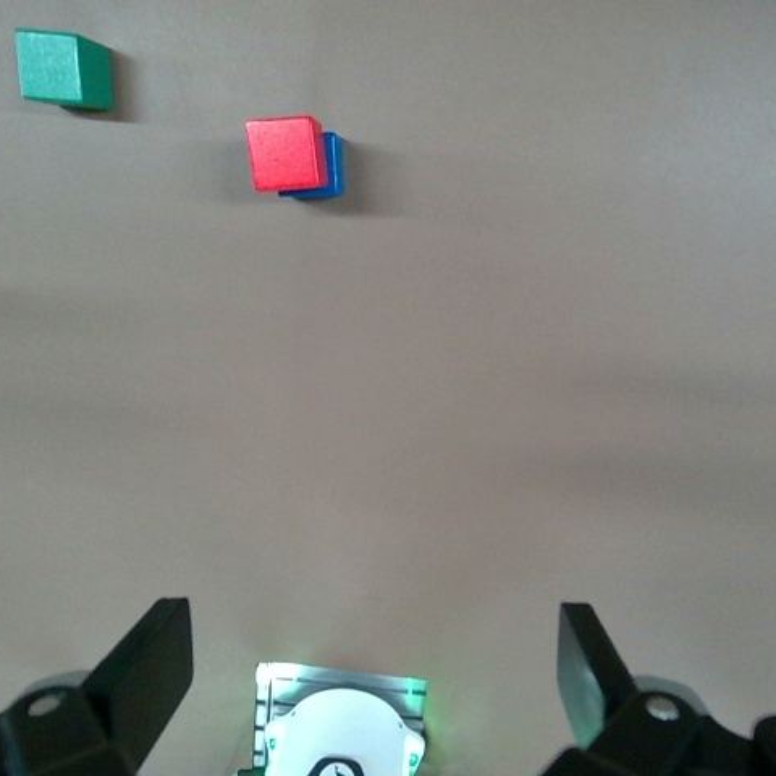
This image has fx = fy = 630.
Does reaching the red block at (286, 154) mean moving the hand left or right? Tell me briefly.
Left for the red block at (286, 154).
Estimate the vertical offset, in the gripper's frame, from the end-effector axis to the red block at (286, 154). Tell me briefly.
Estimate: 17.5 cm up.
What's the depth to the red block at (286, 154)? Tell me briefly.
Its depth is about 37.2 cm.
